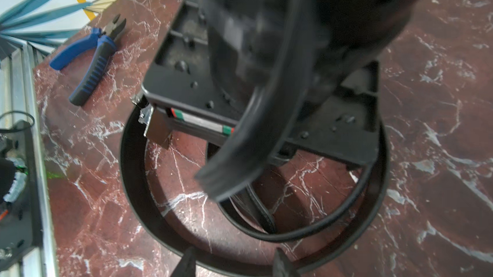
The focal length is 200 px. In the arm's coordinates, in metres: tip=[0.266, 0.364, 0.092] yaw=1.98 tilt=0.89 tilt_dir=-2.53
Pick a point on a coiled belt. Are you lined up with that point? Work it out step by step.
Coiled belt: pixel (143, 206)
Where the gripper would land if lowered straight down: (256, 248)
Offset right in the picture ≈ -0.109 m
Offset up in the picture ≈ 0.034 m
Picture right, in the arm's axes = (cos(yaw), sin(yaw)) = (cos(1.98), sin(1.98)) = (-0.398, 0.917)
Picture up, in the arm's axes = (-sin(yaw), cos(yaw)) = (-0.917, -0.398)
Move = offset right * picture right + offset up * picture up = -0.109 * (-0.398, 0.917) + 0.034 * (-0.917, -0.398) = (0.012, -0.113) m
Goal = tip + move = (0.266, 0.364) + (0.012, -0.113) = (0.278, 0.251) m
Distance to move = sqrt(0.012^2 + (-0.113)^2) = 0.114 m
Lined up (within 0.02 m)? 0.114 >= 0.02, so no
